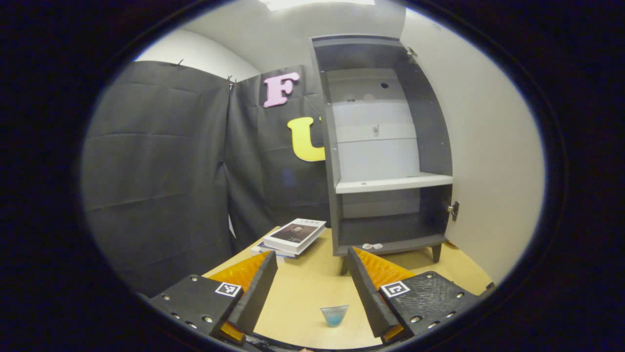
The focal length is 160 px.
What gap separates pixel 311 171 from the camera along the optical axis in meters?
0.941

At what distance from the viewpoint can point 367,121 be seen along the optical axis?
635 millimetres

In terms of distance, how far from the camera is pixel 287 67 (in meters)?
0.981

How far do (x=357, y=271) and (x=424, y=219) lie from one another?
0.592m

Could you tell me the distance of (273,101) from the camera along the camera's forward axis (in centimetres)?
99.1

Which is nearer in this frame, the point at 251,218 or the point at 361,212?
the point at 361,212

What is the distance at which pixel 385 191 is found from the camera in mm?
622

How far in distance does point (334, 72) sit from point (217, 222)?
126.5 centimetres

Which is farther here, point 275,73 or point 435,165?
point 275,73

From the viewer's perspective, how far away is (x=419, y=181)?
350mm

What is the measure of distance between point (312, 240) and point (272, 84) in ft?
4.028

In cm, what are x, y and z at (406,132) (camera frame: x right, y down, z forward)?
(43.2, -23.3, 59.0)

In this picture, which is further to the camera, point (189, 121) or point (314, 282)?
point (189, 121)

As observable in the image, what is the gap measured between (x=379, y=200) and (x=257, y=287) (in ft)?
2.128

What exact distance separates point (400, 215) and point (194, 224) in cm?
113.3

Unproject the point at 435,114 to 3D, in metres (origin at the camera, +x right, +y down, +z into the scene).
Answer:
(0.412, -0.237, 0.350)

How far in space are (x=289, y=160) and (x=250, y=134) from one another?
37.3 centimetres

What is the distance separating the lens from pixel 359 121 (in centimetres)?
64.4

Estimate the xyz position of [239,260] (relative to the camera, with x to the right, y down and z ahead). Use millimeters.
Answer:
(-326, 425, 555)

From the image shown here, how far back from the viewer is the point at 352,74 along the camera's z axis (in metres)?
0.625

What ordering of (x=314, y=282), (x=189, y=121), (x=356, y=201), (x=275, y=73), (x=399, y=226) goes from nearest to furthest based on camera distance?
1. (x=314, y=282)
2. (x=399, y=226)
3. (x=356, y=201)
4. (x=189, y=121)
5. (x=275, y=73)

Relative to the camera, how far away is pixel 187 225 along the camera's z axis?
0.668 meters

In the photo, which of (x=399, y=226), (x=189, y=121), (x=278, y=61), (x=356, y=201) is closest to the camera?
(x=399, y=226)
